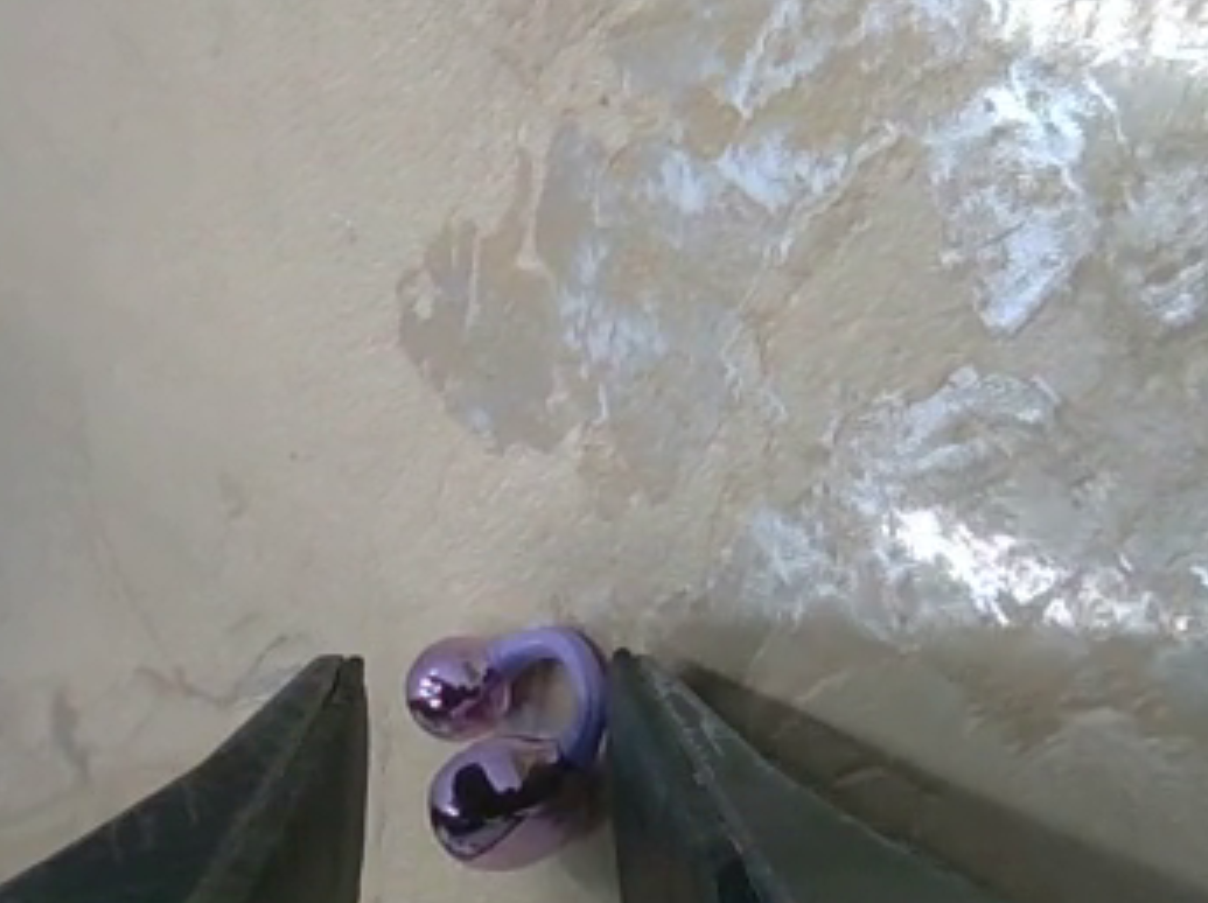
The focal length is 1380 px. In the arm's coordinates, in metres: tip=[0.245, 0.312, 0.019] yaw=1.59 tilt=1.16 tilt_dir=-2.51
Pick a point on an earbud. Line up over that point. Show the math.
Earbud: pixel (516, 796)
Where the gripper would land: (563, 678)
Offset right in the picture ≈ 0.003 m
Offset up in the picture ≈ -0.012 m
Picture right, in the arm's axes = (cos(yaw), sin(yaw)) = (cos(1.59), sin(1.59)) = (-0.019, 1.000)
Picture up, in the arm's axes = (-sin(yaw), cos(yaw)) = (-1.000, -0.019)
Move = offset right × picture right + offset up × picture up = 0.003 × (-0.019, 1.000) + (-0.012) × (-1.000, -0.019) = (0.012, 0.003) m
Goal = tip + move = (0.245, 0.312) + (0.012, 0.003) = (0.257, 0.315) m
Length of the move = √(0.012² + 0.003²) = 0.012 m
Lined up already (within 0.02 m)? 0.012 < 0.02, so yes
